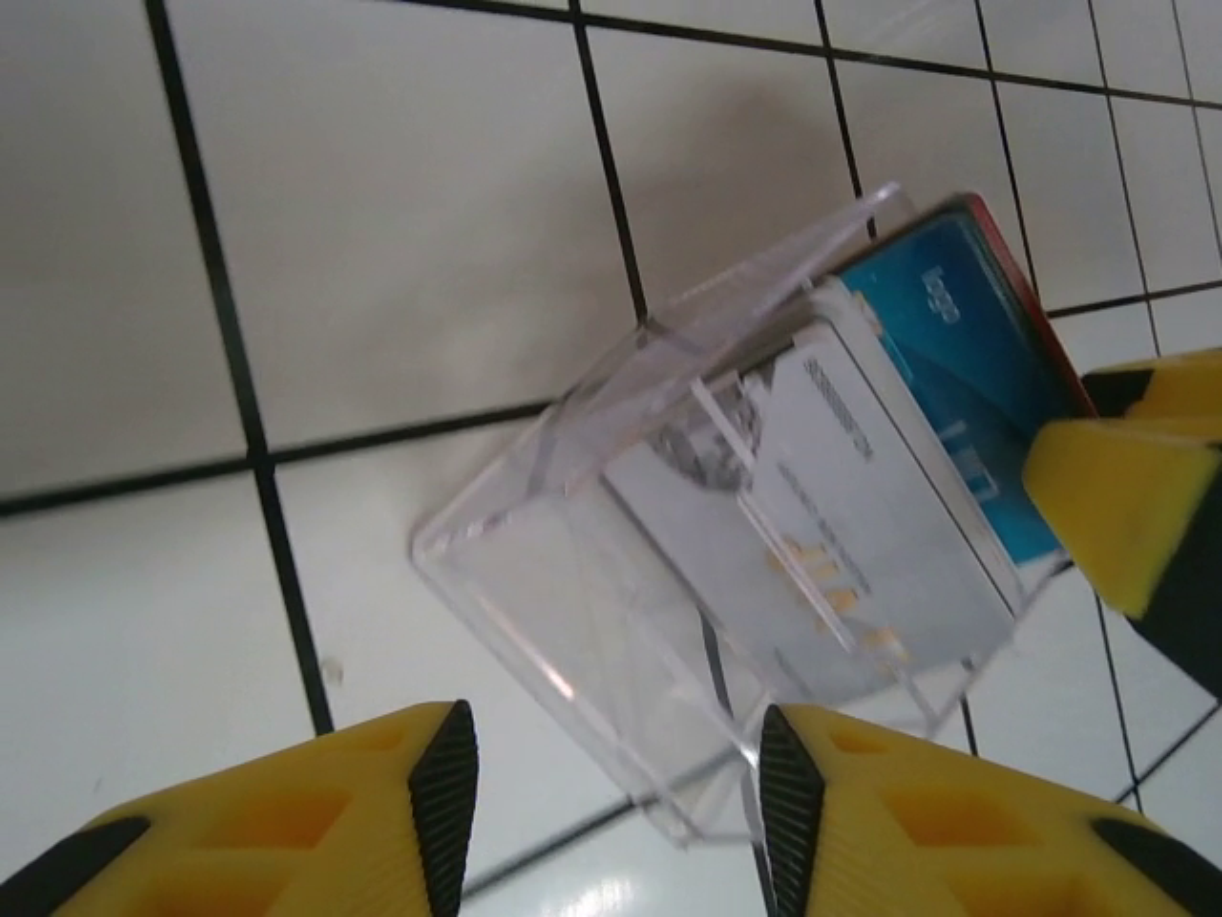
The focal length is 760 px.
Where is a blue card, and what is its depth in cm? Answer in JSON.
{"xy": [955, 363], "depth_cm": 15.9}
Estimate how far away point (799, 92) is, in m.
0.24
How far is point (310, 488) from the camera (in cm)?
15.3
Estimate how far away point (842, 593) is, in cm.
16.7
